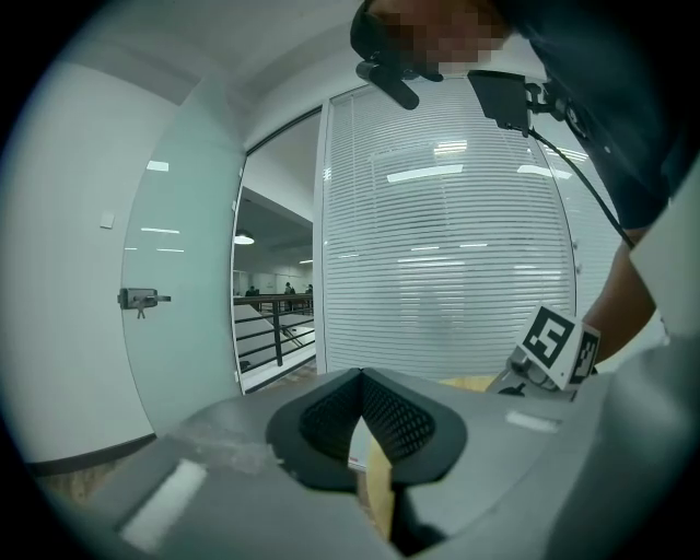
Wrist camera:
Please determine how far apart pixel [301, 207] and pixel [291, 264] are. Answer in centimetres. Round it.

About 162 centimetres

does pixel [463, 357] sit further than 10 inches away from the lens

Yes

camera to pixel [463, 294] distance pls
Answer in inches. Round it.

About 21 inches

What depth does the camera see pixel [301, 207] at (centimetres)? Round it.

About 223 centimetres

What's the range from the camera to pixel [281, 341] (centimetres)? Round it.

About 195 centimetres

